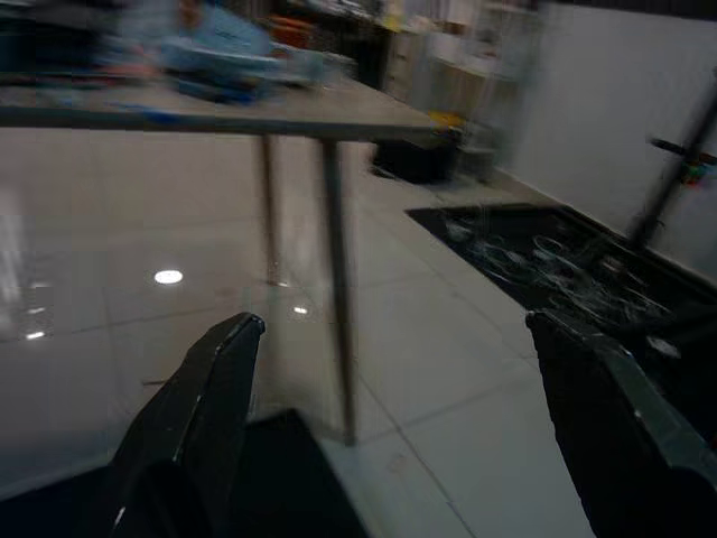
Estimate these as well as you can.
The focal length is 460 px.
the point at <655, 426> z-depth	69 millimeters
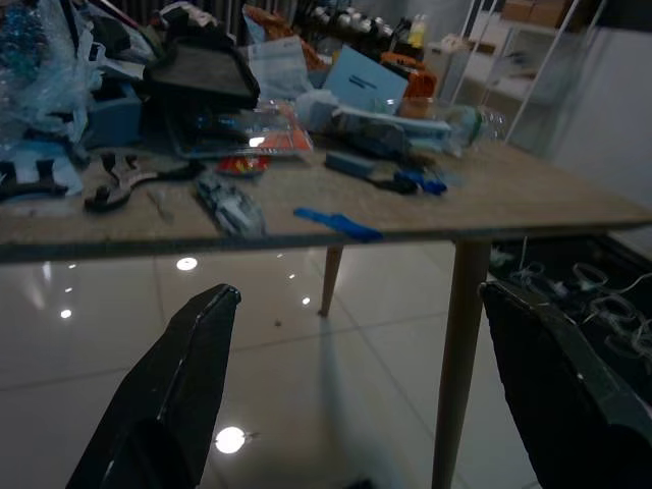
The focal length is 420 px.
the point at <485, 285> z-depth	109 millimeters
